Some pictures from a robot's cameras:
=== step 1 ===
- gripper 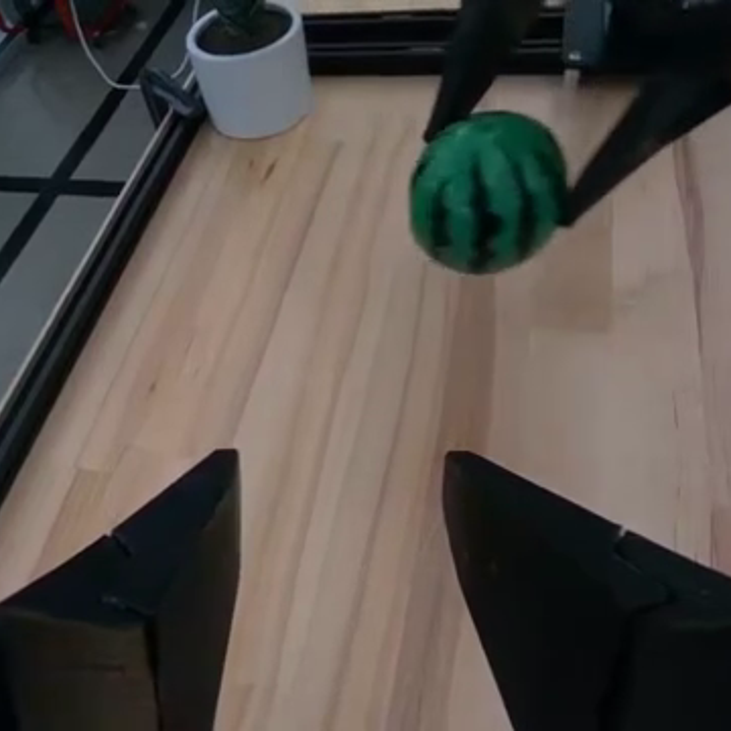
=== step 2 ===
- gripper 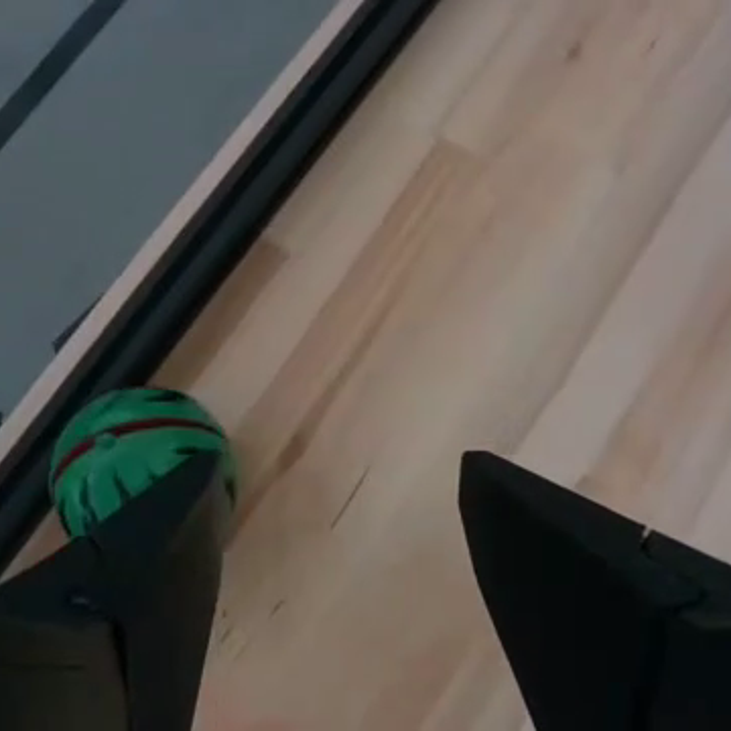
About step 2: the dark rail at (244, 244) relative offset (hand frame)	3 cm left, 1 cm up, 18 cm forward
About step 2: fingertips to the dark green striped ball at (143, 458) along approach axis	9 cm
